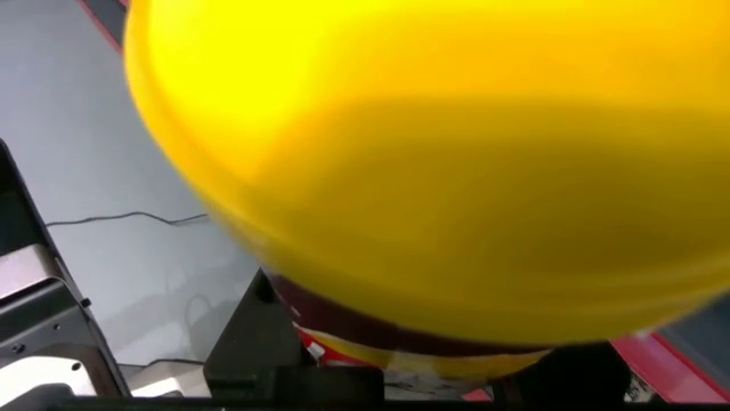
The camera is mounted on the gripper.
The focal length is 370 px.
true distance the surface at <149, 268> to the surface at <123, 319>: 0.17 m
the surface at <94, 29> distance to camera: 1.80 m
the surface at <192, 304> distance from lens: 1.21 m
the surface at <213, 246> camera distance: 1.31 m
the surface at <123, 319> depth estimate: 1.18 m
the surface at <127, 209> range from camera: 1.35 m
